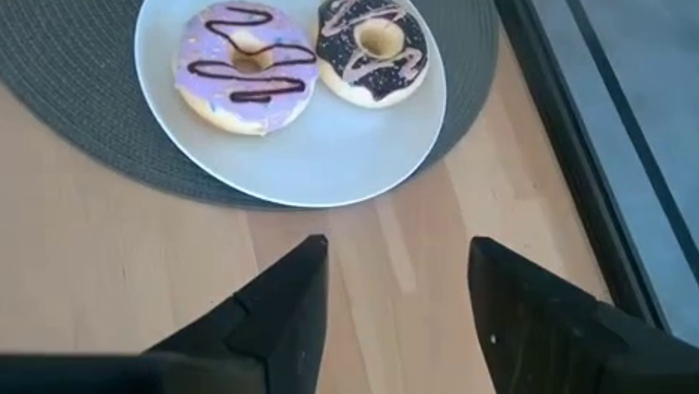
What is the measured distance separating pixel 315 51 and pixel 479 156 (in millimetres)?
139

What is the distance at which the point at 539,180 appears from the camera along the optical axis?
36.1 cm

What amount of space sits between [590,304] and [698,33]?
8.586 feet

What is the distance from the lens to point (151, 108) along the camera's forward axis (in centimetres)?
26.5

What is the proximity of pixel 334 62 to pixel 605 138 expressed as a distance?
1661 millimetres

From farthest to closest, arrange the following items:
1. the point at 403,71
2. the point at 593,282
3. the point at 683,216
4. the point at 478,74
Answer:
the point at 683,216 → the point at 478,74 → the point at 593,282 → the point at 403,71

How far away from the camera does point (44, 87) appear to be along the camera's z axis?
271mm

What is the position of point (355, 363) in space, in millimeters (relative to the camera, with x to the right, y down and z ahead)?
(3, 94, 276)

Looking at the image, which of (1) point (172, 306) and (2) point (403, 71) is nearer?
(1) point (172, 306)

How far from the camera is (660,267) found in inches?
61.75

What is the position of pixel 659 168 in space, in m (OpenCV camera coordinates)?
(1.120, -0.103, 1.722)

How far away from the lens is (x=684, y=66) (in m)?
1.971

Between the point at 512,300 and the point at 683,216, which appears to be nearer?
the point at 512,300

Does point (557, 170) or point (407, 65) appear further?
point (557, 170)

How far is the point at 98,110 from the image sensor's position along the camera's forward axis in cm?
27.6

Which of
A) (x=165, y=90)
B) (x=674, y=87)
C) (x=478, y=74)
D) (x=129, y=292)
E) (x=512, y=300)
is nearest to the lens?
(x=512, y=300)

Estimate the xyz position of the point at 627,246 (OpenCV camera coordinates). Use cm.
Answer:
(20.1, 3.6, 34.5)

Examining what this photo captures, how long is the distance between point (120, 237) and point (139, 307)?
39 mm

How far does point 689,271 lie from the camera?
159.7cm

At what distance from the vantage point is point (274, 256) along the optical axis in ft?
0.925

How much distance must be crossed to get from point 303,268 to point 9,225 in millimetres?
227

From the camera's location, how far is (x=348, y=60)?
0.302 metres
